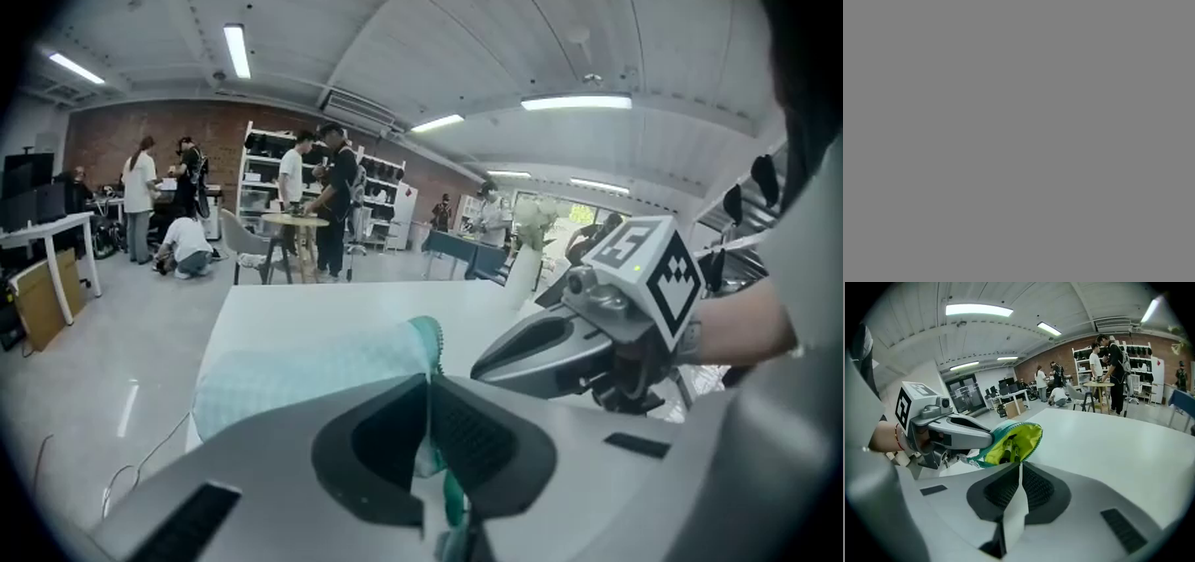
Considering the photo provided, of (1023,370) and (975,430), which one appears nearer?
(975,430)

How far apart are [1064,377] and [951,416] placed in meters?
3.842

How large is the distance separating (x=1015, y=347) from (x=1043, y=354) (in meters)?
1.615

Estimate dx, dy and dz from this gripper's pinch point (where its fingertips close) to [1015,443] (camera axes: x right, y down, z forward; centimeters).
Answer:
(-0.2, -1.7, 3.1)

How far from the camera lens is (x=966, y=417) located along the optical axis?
0.152m

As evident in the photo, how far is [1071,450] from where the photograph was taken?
18.3 cm

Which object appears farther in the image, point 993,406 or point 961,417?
point 993,406

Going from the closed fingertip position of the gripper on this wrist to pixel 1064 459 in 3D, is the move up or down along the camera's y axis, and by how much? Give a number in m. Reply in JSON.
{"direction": "down", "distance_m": 0.032}

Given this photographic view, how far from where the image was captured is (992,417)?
3591mm

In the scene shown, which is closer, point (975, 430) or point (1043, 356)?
point (975, 430)

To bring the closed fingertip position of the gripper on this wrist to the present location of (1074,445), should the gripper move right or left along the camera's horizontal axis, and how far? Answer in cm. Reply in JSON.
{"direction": "right", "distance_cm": 14.8}

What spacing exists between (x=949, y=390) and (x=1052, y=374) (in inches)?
222.44

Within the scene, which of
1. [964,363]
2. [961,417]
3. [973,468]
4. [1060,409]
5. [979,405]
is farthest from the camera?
[979,405]

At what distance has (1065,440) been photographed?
216mm

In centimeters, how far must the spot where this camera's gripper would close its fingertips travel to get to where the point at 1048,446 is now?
14.3

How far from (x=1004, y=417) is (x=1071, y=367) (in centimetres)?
386.9

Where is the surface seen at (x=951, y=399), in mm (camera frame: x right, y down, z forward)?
(-4175, -1383, 4105)

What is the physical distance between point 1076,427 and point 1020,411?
2700mm

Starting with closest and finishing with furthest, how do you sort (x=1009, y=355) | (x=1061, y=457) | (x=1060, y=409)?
(x=1061, y=457)
(x=1060, y=409)
(x=1009, y=355)

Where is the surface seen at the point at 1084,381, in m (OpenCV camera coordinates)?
(2.562, -1.626, 2.615)

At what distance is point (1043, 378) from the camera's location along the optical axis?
9.911 ft

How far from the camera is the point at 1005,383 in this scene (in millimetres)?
2738

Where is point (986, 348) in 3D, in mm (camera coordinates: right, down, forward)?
(-1407, -3037, 2602)

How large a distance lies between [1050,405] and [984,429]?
10.250 ft

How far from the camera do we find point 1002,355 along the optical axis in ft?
11.996

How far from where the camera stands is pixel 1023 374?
213.44 inches

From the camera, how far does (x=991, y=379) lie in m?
5.105
